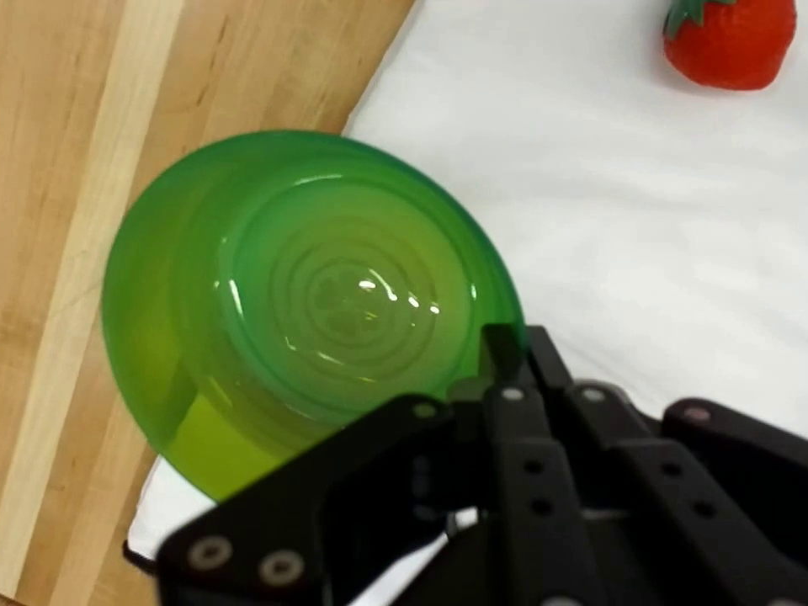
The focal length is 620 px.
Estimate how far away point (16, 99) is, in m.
0.320
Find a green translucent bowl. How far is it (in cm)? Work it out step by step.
Position in the image: (323, 286)
Opposite edges: (113, 368), (464, 209)
Size in the image = √((464 - 113)² + (368 - 209)²) = 385 px
Physical size ≈ 12.1 cm
Depth = focal length · physical size / size in the image = 620 · 12.1 / 385 = 19.5 cm
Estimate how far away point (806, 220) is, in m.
0.282
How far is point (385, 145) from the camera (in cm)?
29.7
